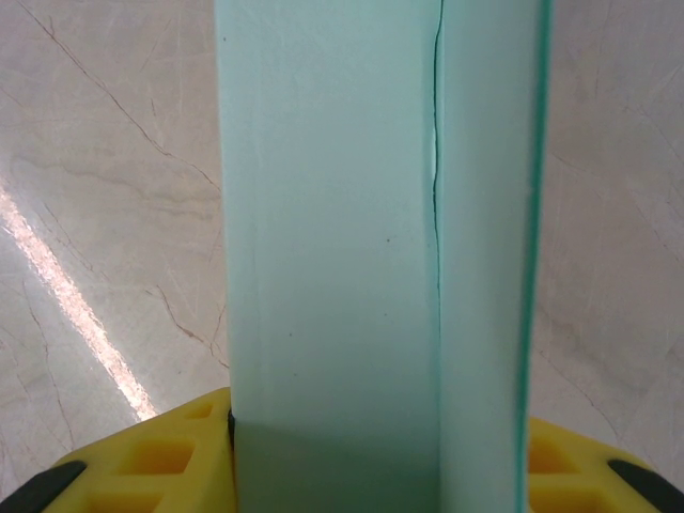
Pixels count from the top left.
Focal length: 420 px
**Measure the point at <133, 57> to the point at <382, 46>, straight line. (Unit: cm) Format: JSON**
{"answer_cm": 13.4}

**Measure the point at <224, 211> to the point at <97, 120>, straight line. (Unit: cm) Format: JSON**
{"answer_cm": 12.6}

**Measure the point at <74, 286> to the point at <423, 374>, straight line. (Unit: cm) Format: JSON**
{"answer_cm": 15.5}

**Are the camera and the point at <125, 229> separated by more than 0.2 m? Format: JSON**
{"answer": false}

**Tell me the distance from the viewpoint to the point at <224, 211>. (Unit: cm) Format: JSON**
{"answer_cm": 7.3}

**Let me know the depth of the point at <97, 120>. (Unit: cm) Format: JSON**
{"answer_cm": 16.3}

